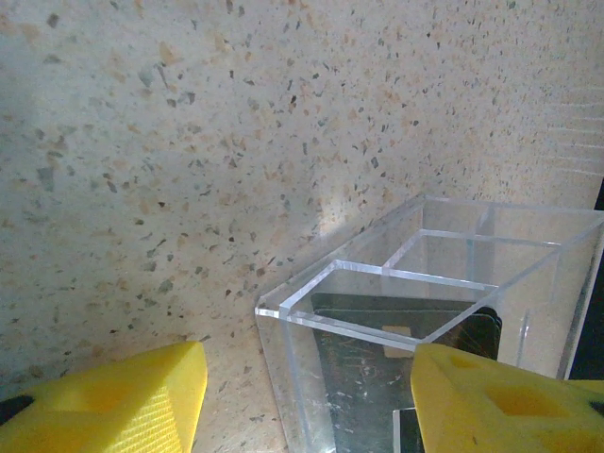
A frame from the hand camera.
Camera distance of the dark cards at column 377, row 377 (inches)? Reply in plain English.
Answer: Roughly 4.4 inches.
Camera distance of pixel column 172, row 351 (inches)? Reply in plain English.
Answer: Roughly 3.2 inches.
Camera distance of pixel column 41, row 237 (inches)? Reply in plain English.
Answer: Roughly 2.7 inches.
